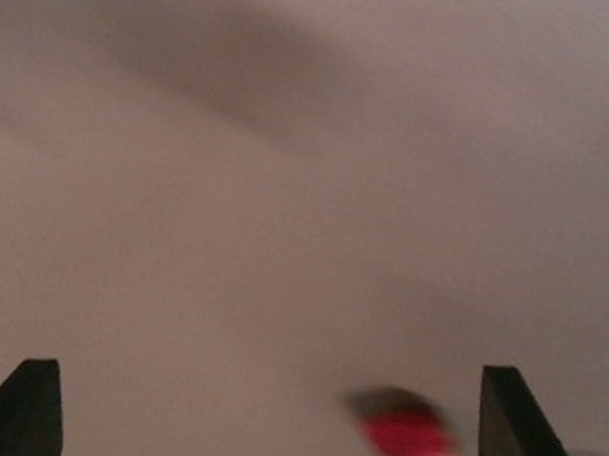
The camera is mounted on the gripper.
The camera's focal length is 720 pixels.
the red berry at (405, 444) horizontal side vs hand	Right
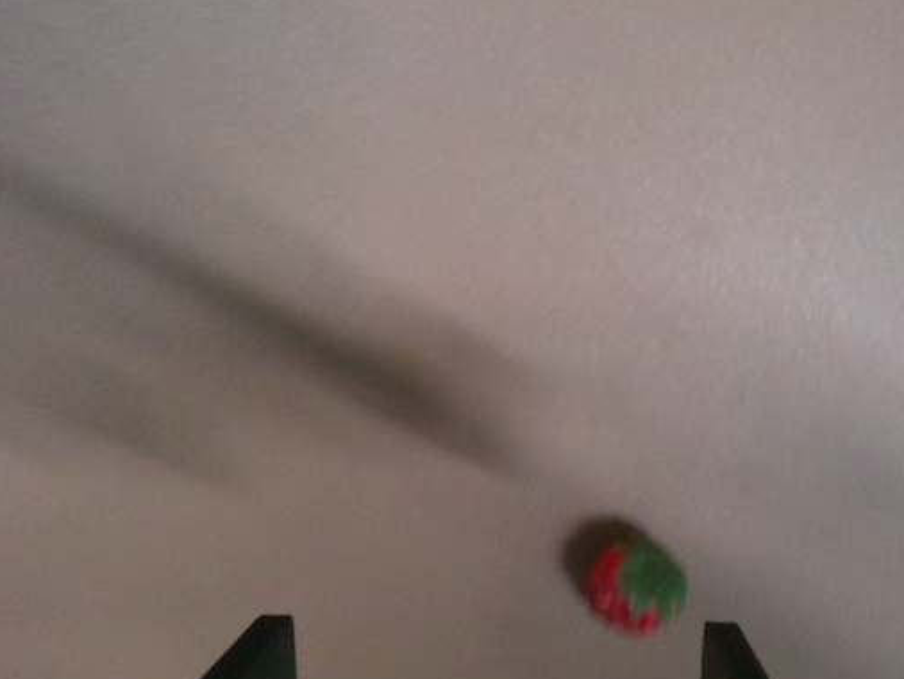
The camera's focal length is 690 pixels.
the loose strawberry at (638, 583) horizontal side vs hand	Right
